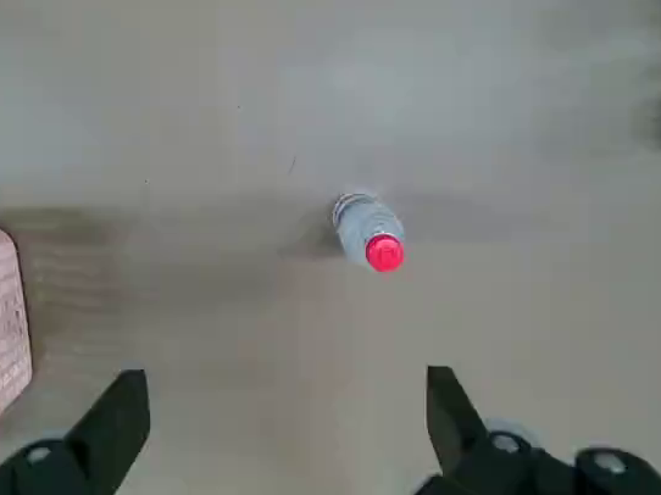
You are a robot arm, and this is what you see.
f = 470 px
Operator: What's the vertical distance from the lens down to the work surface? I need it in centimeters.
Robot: 61.0 cm
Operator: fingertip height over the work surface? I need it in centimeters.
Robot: 46.3 cm
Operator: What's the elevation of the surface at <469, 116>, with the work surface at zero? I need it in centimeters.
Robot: 0.0 cm
